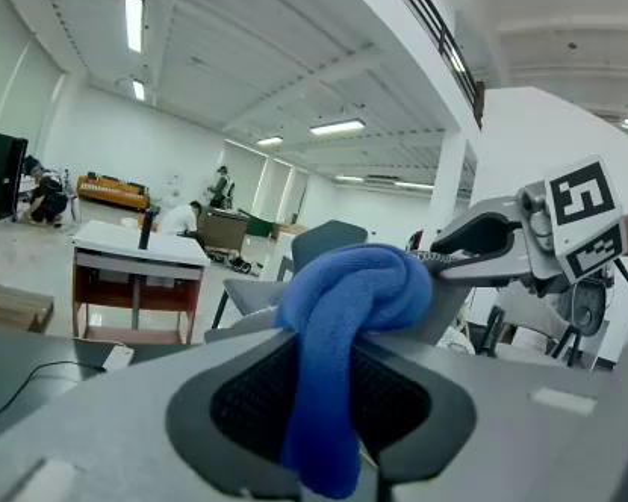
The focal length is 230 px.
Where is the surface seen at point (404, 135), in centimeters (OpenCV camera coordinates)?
(156.6, -194.4, 345.6)

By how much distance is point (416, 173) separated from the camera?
4984mm

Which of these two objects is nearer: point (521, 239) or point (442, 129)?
point (521, 239)

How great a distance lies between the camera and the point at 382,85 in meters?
2.301

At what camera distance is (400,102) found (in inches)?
100.16

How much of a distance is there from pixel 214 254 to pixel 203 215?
0.662 meters

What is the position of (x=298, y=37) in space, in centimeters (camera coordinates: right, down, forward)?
(-15.3, -220.3, 177.4)

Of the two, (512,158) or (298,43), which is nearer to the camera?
(298,43)

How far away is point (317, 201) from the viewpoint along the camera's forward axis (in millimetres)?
6130

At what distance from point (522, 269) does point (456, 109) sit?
2.917 meters

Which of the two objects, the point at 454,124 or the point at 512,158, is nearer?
the point at 454,124

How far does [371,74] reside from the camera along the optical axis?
215.7cm

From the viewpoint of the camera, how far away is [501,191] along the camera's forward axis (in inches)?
105.79

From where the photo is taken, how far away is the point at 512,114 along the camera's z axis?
251.5 cm

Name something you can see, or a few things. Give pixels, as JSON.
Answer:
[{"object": "cloth", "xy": [345, 307]}]

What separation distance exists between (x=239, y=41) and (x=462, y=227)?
124.96 inches

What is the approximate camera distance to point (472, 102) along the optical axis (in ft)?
9.270

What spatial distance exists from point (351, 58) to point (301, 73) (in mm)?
791
